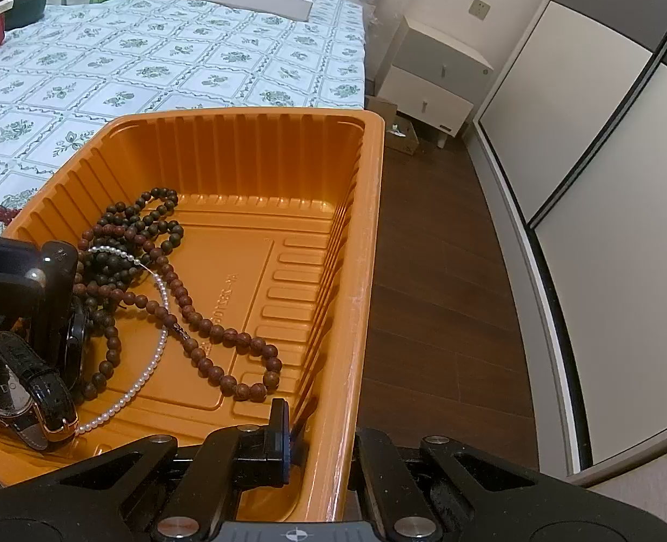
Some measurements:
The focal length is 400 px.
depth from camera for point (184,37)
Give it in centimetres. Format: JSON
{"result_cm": 56.6}
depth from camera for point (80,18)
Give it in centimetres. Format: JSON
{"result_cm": 53.8}
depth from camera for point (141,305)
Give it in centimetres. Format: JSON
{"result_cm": 21.0}
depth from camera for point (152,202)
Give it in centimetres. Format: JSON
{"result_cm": 29.4}
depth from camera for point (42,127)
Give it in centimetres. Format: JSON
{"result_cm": 32.2}
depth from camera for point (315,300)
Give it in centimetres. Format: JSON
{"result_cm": 22.2}
